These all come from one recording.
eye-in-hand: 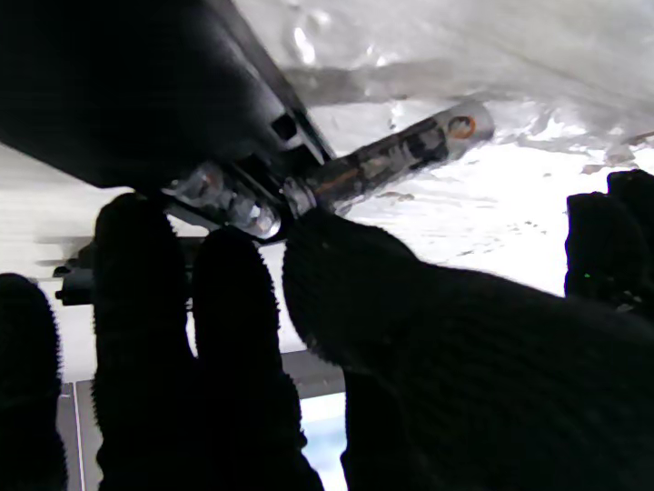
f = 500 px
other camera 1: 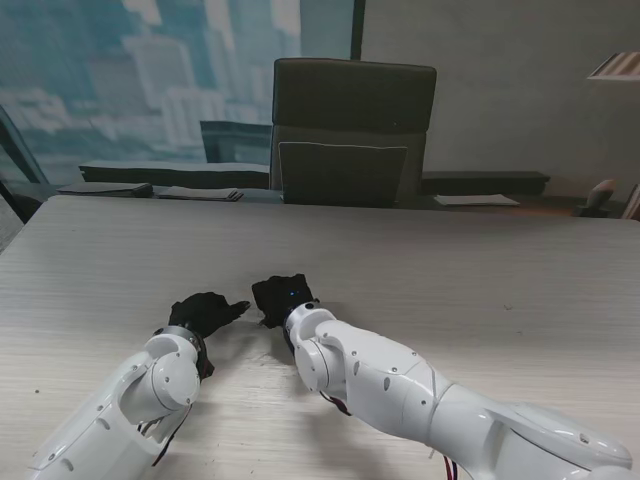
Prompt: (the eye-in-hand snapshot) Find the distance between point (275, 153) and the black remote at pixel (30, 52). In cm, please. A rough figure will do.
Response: ~4 centimeters

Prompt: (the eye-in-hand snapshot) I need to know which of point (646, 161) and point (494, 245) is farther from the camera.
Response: Point (494, 245) is further.

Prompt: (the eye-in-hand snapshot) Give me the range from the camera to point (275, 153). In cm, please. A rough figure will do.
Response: 10 centimeters from the camera.

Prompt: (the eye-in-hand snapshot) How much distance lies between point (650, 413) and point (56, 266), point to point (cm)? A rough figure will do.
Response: They're about 15 centimeters apart.

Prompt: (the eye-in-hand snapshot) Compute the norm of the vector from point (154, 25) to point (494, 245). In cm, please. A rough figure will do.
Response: Straight line: 22 centimeters.

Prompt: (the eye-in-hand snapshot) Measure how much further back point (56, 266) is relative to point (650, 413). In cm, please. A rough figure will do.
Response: Around 10 centimeters deeper.

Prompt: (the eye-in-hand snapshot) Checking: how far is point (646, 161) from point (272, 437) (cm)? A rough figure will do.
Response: About 17 centimeters, straight-line.

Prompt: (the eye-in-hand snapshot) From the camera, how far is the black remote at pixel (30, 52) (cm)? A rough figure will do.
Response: The black remote at pixel (30, 52) sits about 6 centimeters away.

